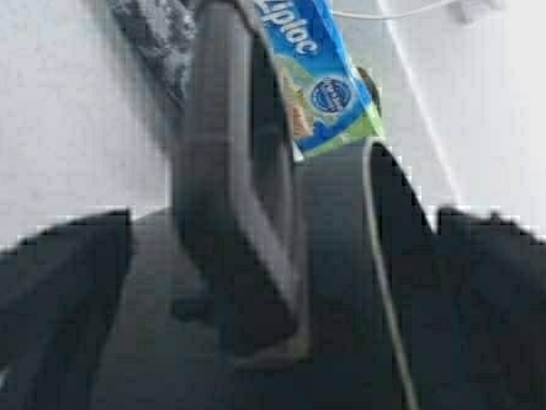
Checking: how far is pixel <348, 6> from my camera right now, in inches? About 25.6 inches
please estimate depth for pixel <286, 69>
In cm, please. About 60.4 centimetres
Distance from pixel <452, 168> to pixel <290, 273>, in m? About 0.603 metres
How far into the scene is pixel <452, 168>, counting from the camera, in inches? About 29.7 inches
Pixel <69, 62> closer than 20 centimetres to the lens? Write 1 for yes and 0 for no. 0
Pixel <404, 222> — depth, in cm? About 35.9 centimetres
